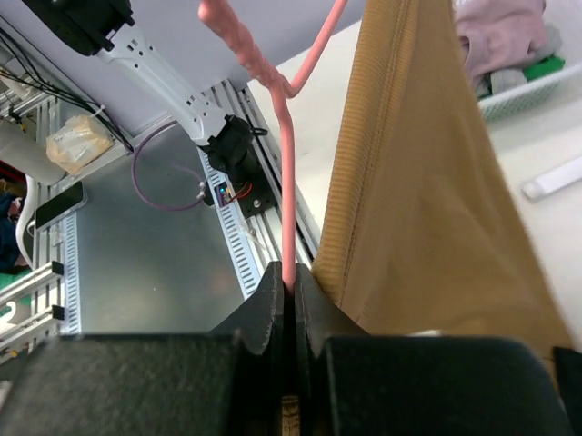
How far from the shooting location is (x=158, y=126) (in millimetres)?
892

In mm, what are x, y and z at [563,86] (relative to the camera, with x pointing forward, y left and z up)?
(589, -450, 226)

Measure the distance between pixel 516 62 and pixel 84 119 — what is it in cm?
91.9

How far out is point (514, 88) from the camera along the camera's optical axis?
1.721 ft

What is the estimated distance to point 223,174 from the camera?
75.7cm

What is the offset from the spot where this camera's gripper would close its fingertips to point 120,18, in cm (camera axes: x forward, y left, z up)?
(32.1, 23.1, 29.1)

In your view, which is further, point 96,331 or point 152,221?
point 152,221

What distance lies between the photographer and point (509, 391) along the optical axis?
3.0cm

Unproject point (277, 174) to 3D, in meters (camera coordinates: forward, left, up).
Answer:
(0.710, 0.034, 0.094)

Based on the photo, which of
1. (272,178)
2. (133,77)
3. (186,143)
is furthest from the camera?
(186,143)

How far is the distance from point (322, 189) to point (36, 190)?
30.80 inches

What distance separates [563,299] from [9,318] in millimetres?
972

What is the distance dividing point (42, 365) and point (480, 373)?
3.9 centimetres

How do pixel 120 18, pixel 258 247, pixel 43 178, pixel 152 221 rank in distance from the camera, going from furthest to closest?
1. pixel 43 178
2. pixel 152 221
3. pixel 258 247
4. pixel 120 18

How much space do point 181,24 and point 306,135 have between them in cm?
36.1

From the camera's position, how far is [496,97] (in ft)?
1.68

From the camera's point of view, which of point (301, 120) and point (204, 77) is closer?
point (301, 120)

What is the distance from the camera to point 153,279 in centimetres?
69.4

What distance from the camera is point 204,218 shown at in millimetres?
721

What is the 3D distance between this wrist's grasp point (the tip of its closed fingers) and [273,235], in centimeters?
50.4

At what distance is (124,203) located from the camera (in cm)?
81.4

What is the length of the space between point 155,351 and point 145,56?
562mm

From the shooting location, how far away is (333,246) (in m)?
0.13

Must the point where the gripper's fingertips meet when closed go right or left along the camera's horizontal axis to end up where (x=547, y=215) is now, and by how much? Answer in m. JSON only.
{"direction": "right", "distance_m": 0.374}

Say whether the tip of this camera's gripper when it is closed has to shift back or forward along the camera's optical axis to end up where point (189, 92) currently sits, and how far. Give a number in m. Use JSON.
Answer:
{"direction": "forward", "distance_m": 0.400}

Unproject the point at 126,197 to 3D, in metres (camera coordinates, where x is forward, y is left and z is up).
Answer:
(0.819, 0.388, 0.056)

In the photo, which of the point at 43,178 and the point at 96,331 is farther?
the point at 43,178
